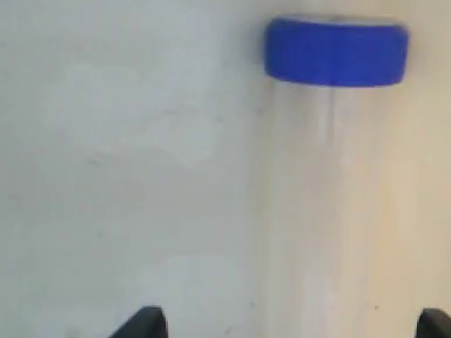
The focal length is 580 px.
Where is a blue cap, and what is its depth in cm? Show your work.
Position in the image: (311, 49)
Opposite edges: (264, 47), (406, 56)
Size in pixels = √((406 − 264)² + (56 − 47)²) = 142 px
Physical size ≈ 3.3 cm
Depth = focal length × physical size ÷ size in pixels = 580 × 3.3 ÷ 142 = 13.5 cm
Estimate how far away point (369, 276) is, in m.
0.172
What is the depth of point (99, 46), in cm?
12.7
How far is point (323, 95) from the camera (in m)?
0.148
